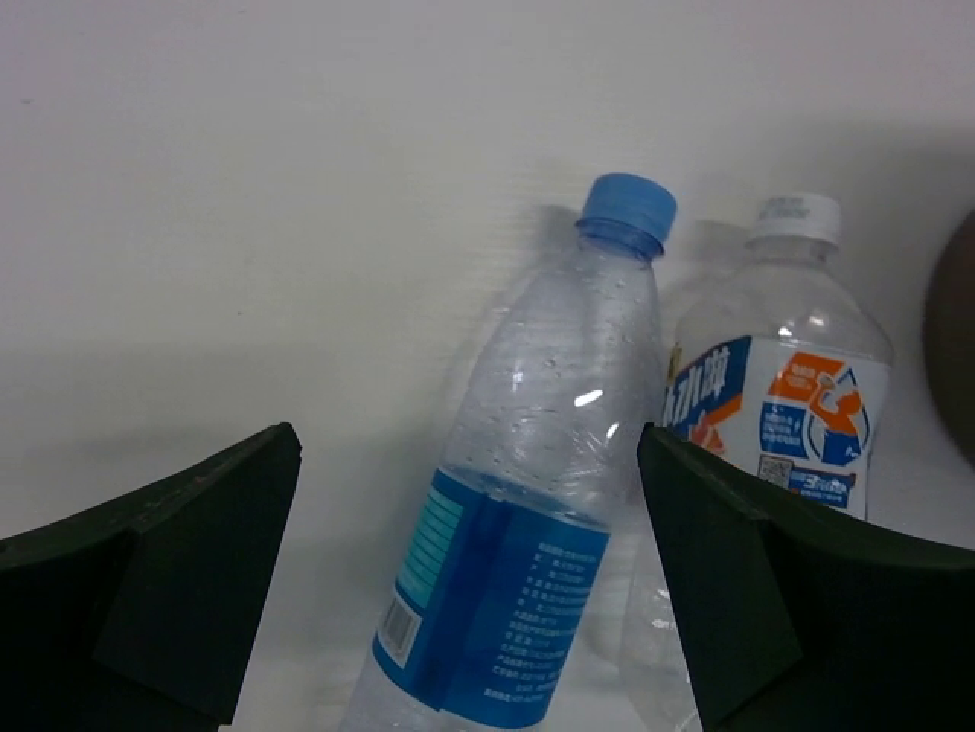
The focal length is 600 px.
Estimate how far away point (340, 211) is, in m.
0.230
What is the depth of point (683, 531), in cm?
11.8
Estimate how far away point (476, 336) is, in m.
0.236
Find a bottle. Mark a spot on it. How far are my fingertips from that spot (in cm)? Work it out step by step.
Where the fingertips would meet: pixel (466, 441), depth ≈ 14.9 cm
Bottle: pixel (537, 476), depth ≈ 18.5 cm
Forward = object depth − fingertip depth = 18.5 − 14.9 = 3.6 cm
Right of the fingertips ≈ 2.0 cm
Down from the fingertips ≈ 1.5 cm
Straight-line distance = √(forward² + right² + down²) = √(3.6² + 2.0² + 1.5²) = 4.4 cm
